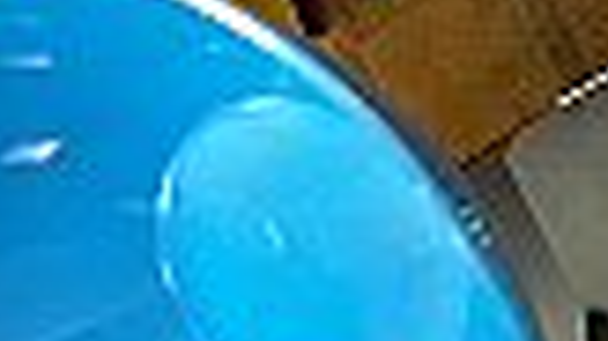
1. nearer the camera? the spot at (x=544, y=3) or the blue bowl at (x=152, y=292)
Should be the blue bowl at (x=152, y=292).
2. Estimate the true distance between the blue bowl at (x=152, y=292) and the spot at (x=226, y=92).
Estimated: 6.7 cm.
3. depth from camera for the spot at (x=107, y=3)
Its depth is about 14.4 cm.
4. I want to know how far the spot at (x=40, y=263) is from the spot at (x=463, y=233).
I get 12.7 cm.
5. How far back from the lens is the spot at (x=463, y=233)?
It's about 10.4 cm away.
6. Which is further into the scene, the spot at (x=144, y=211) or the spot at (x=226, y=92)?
Probably the spot at (x=144, y=211).
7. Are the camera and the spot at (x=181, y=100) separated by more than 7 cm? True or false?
True.
